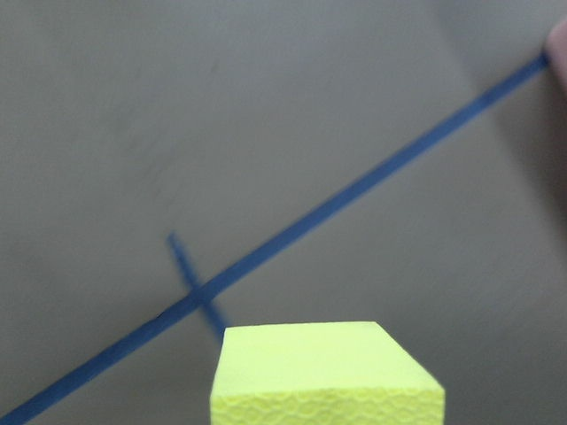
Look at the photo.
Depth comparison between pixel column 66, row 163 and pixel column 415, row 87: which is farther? Pixel column 415, row 87
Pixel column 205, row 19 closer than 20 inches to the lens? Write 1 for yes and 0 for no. 1
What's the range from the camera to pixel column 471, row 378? 10.2 inches
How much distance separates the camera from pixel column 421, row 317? 10.2 inches
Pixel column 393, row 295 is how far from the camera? 10.1 inches
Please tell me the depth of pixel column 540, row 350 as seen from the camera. 10.6 inches
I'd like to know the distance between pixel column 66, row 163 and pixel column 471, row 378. 11.0 inches
